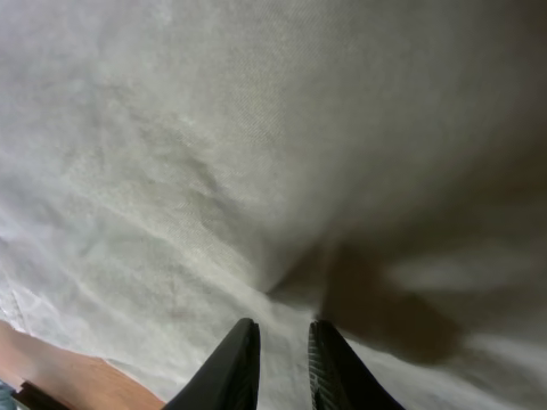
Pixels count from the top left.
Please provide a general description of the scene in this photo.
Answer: A greyish, wrinkled piece of fabric fills most of the view, with deep shadow on the right side. Two dark gripper fingers point towards it from the bottom edge. A brownish surface and part of a dark object are visible at the lower left.
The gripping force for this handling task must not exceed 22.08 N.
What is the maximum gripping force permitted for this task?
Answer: The maximum permitted gripping force is 22.08 N.
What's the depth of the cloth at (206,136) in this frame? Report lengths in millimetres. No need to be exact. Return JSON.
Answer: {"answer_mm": 98}
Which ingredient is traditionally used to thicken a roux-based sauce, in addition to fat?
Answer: Flour.
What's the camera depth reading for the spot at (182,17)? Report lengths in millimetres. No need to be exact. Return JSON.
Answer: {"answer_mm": 86}
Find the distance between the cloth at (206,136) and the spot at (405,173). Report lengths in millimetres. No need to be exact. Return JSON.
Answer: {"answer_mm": 51}
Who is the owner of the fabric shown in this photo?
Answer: The photo does not indicate who owns the fabric.
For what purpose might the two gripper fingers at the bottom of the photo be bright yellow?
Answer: The two gripper fingers are black, not bright yellow.
